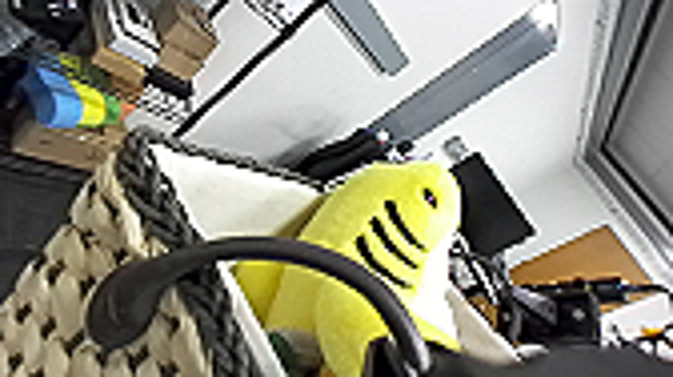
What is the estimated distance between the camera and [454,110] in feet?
7.619

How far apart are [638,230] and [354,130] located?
3586 millimetres

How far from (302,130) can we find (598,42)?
1935 millimetres

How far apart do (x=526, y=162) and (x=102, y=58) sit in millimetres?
3743

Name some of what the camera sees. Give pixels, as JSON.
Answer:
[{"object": "striped yellow toy", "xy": [374, 250]}]

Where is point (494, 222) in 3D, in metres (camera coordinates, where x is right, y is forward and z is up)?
(0.929, 2.048, -0.137)

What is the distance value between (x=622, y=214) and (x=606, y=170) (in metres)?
0.507

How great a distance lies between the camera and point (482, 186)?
211.6 cm

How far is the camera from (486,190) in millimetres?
2099

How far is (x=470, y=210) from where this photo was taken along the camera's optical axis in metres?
2.151

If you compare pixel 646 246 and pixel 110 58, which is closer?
pixel 110 58

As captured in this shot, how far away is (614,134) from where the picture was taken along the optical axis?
3.826m

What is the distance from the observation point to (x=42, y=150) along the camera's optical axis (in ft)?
3.452

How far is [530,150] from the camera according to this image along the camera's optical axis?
339.8 centimetres

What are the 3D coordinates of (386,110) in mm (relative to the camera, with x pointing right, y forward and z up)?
(318, 2091, 513)

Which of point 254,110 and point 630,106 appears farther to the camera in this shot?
point 630,106

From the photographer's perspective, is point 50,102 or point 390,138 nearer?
point 50,102

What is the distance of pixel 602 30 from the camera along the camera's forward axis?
211.3cm
